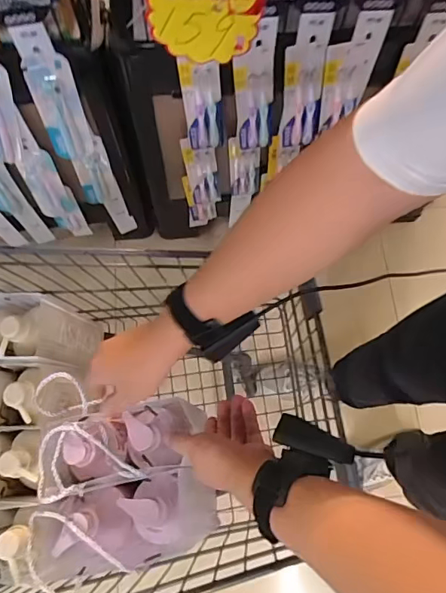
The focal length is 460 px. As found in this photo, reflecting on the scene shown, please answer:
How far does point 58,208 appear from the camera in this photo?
1.088 meters

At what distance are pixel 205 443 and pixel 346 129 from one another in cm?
32.1

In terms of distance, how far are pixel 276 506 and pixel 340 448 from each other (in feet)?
0.258

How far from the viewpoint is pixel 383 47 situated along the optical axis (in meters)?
0.726

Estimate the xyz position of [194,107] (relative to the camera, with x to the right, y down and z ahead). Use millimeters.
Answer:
(-49, -330, 786)

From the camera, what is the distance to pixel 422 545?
0.975 ft

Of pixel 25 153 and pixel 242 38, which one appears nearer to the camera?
pixel 242 38

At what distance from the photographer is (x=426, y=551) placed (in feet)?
0.958

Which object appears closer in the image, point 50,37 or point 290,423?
point 290,423

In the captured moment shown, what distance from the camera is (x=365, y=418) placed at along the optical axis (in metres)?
1.164

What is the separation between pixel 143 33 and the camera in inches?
27.89

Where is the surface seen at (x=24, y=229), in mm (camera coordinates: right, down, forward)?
(-550, -185, 1260)

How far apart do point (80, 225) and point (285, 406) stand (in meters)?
0.791

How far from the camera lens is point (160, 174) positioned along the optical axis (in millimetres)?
1168

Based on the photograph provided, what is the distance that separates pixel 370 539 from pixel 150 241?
3.918 feet

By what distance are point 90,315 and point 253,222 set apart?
48.4 cm

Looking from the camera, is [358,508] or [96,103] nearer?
[358,508]

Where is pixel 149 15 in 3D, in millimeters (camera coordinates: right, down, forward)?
(-107, -410, 652)

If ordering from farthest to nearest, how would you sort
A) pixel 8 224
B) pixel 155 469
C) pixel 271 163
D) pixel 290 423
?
pixel 8 224 > pixel 271 163 > pixel 155 469 > pixel 290 423

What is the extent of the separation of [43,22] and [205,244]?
805mm

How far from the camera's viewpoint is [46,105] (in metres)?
0.789

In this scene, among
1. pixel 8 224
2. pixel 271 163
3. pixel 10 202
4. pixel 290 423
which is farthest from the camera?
pixel 8 224

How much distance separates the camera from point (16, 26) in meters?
0.653
